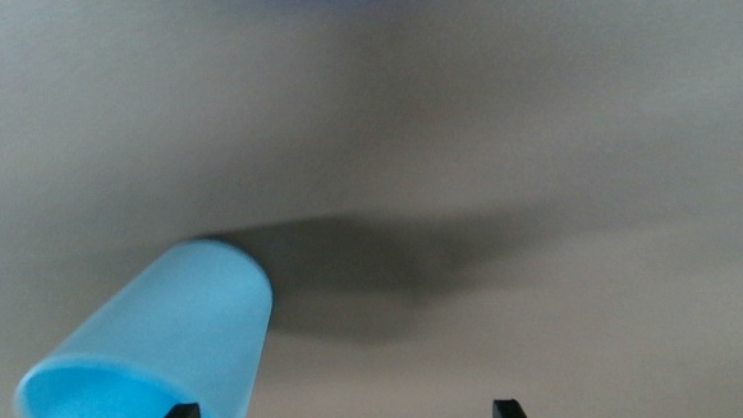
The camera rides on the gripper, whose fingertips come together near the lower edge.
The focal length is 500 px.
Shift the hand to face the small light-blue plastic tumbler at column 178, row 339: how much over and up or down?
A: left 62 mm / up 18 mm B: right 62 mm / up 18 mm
A: left 62 mm / up 18 mm
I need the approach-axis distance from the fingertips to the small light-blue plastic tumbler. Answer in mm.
16 mm
